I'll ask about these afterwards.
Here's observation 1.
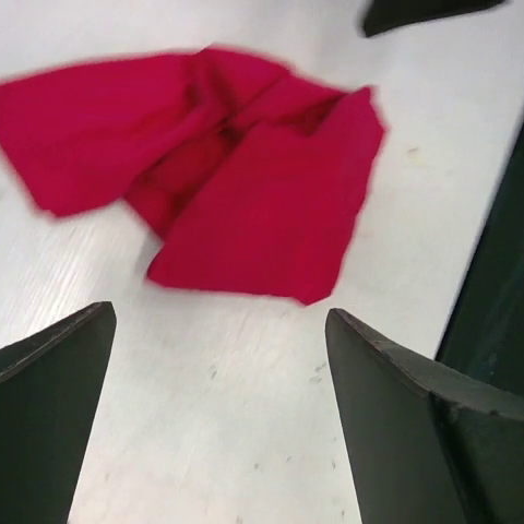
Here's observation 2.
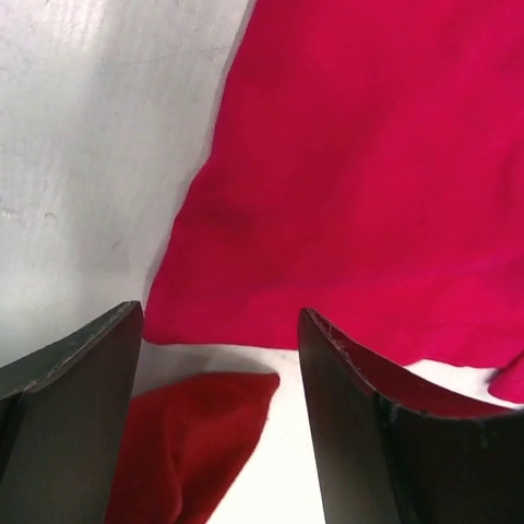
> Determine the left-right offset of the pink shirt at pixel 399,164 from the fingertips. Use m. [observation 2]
0.063 m to the right.
